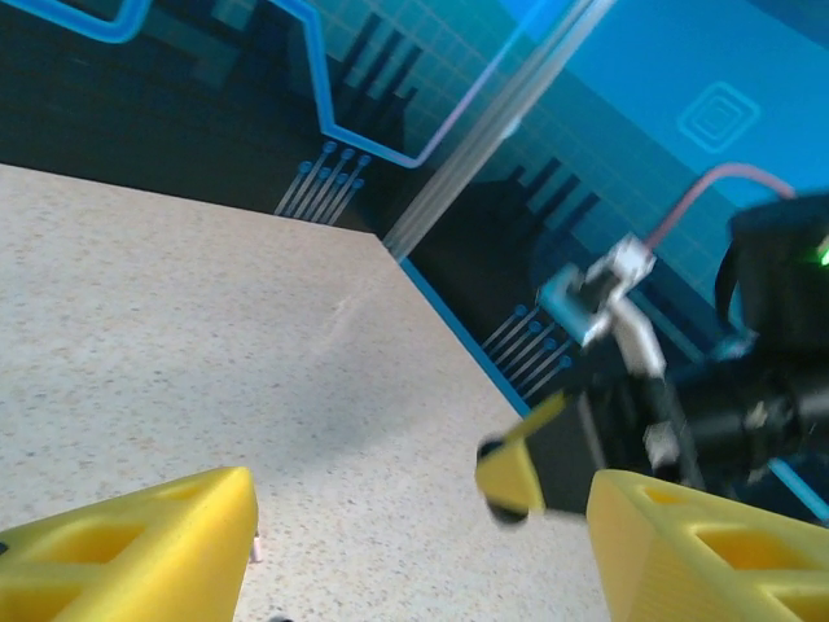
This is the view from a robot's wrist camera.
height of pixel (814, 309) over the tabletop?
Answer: around 34.0 cm
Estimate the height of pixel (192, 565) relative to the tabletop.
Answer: around 25.4 cm
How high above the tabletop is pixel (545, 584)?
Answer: around 0.0 cm
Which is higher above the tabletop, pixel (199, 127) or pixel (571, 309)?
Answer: pixel (571, 309)
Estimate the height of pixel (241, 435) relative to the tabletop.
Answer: around 0.0 cm
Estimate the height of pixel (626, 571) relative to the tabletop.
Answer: around 28.5 cm
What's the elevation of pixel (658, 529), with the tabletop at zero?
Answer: around 29.6 cm
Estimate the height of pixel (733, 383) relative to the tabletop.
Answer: around 29.3 cm
